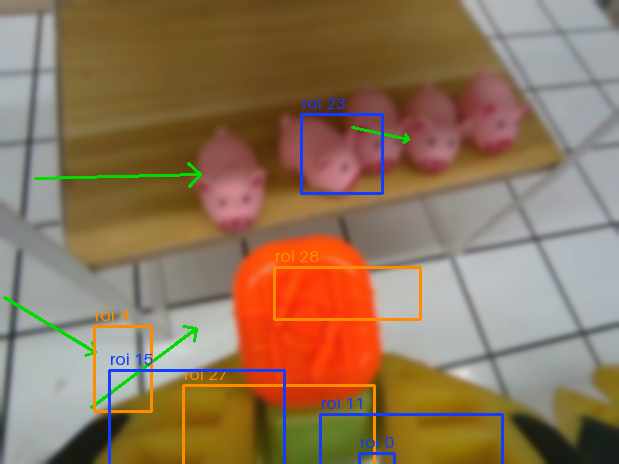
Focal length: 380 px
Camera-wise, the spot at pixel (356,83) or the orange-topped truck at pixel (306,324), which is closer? The orange-topped truck at pixel (306,324).
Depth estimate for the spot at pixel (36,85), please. Approx. 0.42m.
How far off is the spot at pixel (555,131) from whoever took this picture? Approx. 0.47m.
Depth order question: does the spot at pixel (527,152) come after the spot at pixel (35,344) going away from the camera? No.
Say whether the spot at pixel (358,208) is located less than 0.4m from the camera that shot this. Yes.
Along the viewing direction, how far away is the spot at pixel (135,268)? Approx. 0.35m.
